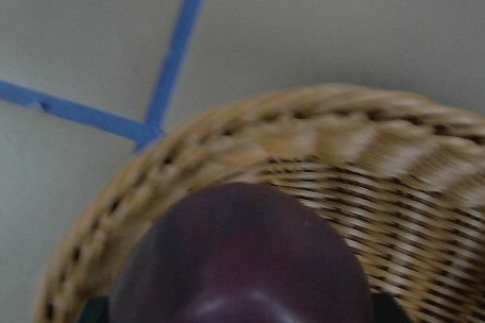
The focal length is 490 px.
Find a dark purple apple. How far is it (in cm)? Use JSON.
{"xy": [241, 292], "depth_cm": 11.8}
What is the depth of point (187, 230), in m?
0.130
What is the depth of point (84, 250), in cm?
19.9
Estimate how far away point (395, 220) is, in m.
0.259
